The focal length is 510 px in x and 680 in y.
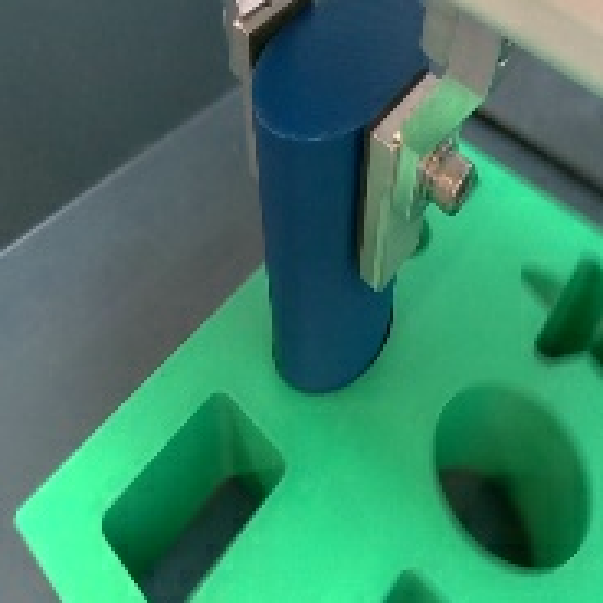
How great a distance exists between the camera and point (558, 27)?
6.9 cm

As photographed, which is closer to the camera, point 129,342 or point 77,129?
point 129,342

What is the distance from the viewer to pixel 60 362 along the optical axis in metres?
0.243

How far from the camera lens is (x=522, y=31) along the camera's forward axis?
7.3 cm

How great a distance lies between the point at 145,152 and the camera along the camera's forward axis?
324mm

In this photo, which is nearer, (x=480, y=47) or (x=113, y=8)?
(x=480, y=47)

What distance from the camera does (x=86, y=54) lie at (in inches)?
11.10

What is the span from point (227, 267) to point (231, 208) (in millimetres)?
36

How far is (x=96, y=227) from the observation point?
29.0 centimetres

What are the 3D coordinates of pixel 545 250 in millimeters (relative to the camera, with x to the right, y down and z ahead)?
(107, -17, 224)

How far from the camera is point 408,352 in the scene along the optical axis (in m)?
0.193

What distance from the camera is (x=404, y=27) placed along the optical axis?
0.127m

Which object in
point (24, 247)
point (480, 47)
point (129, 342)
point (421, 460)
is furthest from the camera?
point (24, 247)

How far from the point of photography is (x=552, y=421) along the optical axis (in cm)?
18.3

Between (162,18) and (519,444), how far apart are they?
26.4 cm

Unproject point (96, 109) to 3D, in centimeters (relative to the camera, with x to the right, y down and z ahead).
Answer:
(-11.8, -8.3, 29.5)

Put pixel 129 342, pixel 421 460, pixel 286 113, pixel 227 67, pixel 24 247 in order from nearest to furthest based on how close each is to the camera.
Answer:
pixel 286 113, pixel 421 460, pixel 129 342, pixel 24 247, pixel 227 67

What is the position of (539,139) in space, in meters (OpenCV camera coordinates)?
(0.156, -0.080, 0.333)

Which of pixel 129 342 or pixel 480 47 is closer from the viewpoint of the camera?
pixel 480 47

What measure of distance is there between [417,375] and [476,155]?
11.1cm

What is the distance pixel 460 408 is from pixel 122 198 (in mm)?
213

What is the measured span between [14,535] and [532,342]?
0.695ft

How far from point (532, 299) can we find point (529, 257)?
0.062 feet
